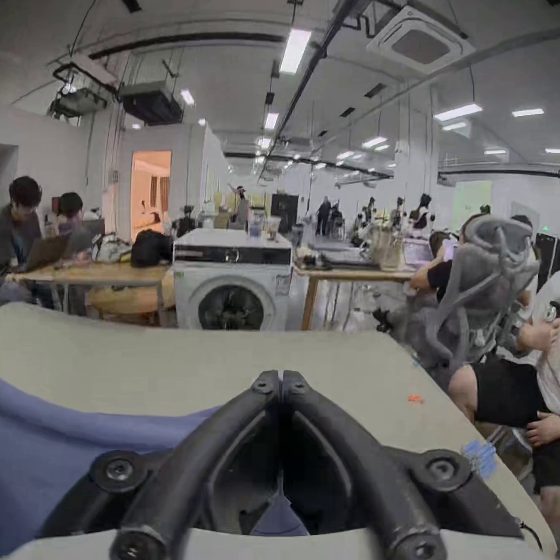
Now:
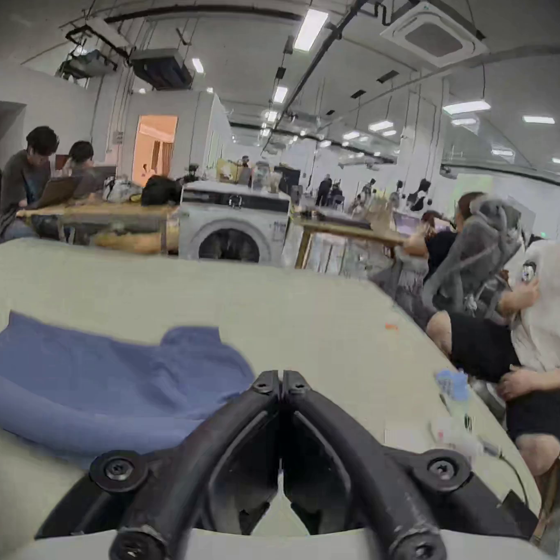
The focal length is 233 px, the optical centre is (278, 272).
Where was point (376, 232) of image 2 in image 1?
[384, 272]
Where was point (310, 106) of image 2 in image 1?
[301, 129]
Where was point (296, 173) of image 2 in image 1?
[294, 198]
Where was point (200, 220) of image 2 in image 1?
[196, 278]
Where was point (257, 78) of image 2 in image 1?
[247, 105]
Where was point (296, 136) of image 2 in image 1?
[291, 160]
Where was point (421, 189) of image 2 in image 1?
[422, 205]
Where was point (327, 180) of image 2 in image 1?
[325, 203]
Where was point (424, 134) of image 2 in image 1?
[418, 145]
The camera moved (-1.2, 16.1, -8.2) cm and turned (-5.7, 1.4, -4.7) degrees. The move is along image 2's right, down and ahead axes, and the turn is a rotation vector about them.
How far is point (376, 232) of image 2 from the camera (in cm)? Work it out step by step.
Same point in image 1: (384, 272)
Lens distortion: too large to triangulate
Estimated depth: about 132.3 cm
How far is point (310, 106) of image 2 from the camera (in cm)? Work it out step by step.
Same point in image 1: (301, 129)
Lens distortion: too large to triangulate
Estimated depth: about 676.6 cm
